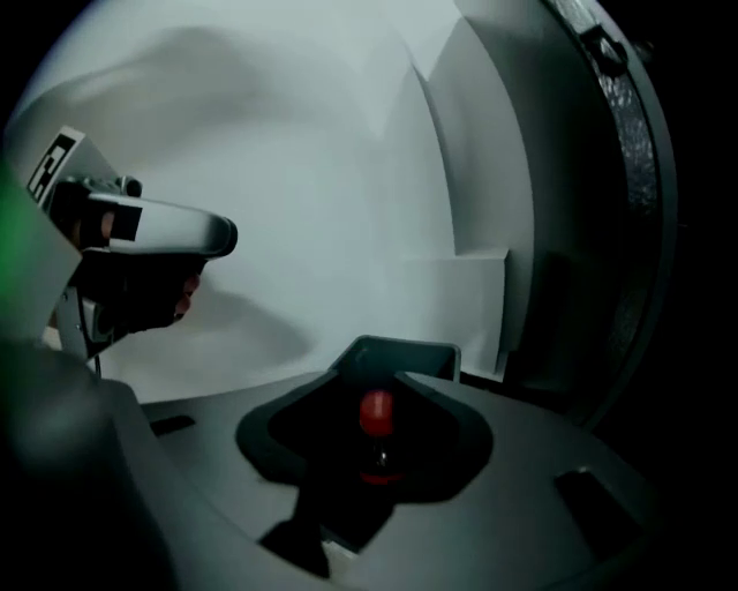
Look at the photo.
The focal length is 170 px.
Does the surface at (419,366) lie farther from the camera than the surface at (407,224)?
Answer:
No.
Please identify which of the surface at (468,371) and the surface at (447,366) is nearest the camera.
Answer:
surface at (447,366)
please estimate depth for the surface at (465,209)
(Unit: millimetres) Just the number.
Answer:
363
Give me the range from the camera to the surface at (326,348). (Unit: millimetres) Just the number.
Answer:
332
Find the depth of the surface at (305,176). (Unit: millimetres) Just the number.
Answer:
268
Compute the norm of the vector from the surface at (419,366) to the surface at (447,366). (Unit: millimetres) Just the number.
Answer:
51
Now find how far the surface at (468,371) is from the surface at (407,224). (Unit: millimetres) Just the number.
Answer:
423
